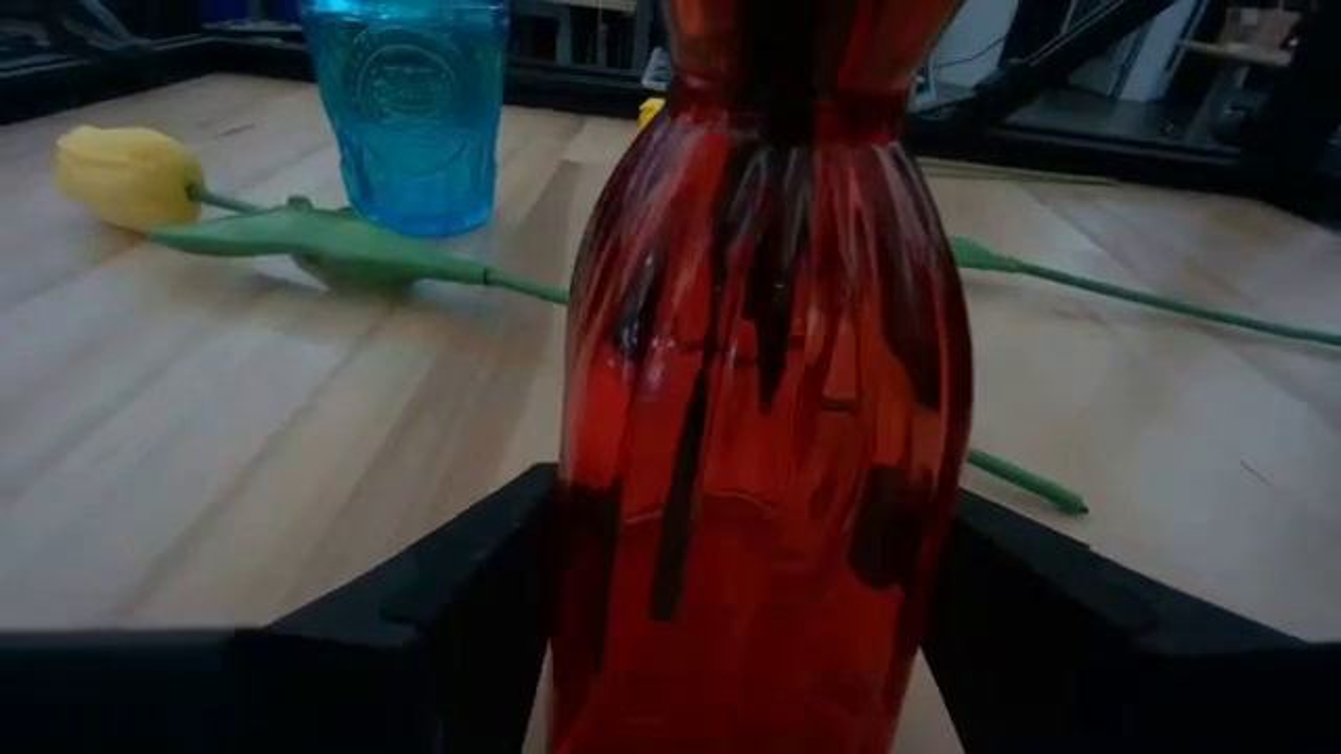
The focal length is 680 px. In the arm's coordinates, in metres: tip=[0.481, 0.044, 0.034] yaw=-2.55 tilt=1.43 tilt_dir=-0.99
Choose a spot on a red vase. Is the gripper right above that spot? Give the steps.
Red vase: pixel (770, 394)
Where the gripper would land: (714, 628)
Offset right in the image ≈ -0.004 m
Offset up in the image ≈ -0.027 m (as if seen from straight overhead; perspective puts the point's pixel above the landing spot)
Image right, in the arm's axes = (cos(yaw), sin(yaw)) = (cos(-2.55), sin(-2.55)) = (-0.830, -0.558)
Image up, in the arm's axes = (-sin(yaw), cos(yaw)) = (0.558, -0.830)
Move = offset right × image right + offset up × image up = -0.004 × (-0.830, -0.558) + (-0.027) × (0.558, -0.830) = (-0.012, 0.025) m
Target = tip + move = (0.481, 0.044) + (-0.012, 0.025) = (0.469, 0.069) m
Length of the move = √((-0.012)² + 0.025²) = 0.028 m
Lined up (within 0.02 m)? 0.028 ≥ 0.02, so no
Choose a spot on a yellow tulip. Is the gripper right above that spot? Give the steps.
Yellow tulip: pixel (128, 168)
Where the gripper would land: (714, 628)
Offset right in the image ≈ -0.191 m
Offset up in the image ≈ 0.139 m
Image right, in the arm's axes = (cos(yaw), sin(yaw)) = (cos(-2.55), sin(-2.55)) = (-0.830, -0.558)
Image up, in the arm's axes = (-sin(yaw), cos(yaw)) = (0.558, -0.830)
Move = offset right × image right + offset up × image up = -0.191 × (-0.830, -0.558) + 0.139 × (0.558, -0.830) = (0.236, -0.009) m
Target = tip + move = (0.481, 0.044) + (0.236, -0.009) = (0.717, 0.035) m
Length of the move = √(0.236² + (-0.009)²) = 0.236 m
Lined up (within 0.02 m)? 0.236 ≥ 0.02, so no
